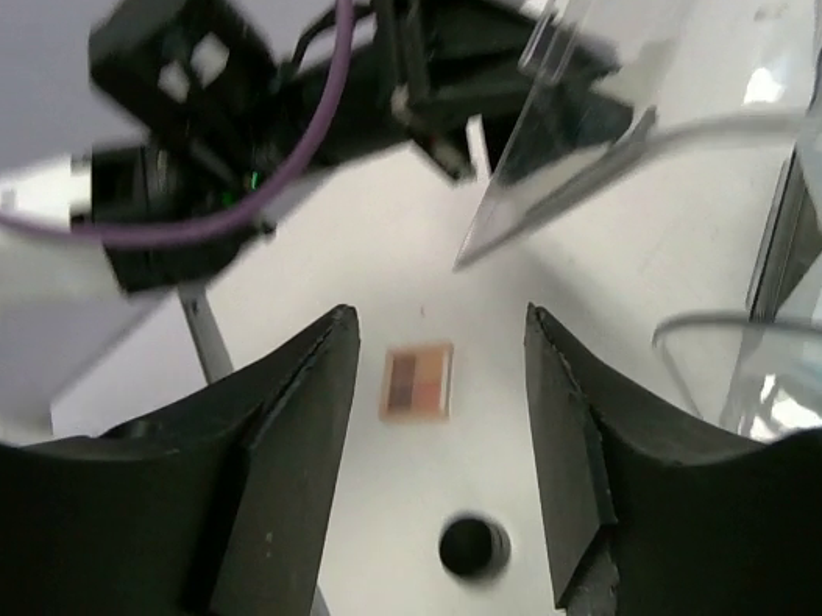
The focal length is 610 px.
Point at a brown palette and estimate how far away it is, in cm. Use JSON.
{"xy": [418, 382], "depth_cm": 56.0}
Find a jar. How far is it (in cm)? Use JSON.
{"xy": [474, 546], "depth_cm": 44.0}
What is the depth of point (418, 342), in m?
0.584
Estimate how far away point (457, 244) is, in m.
0.619
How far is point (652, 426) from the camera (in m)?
0.077
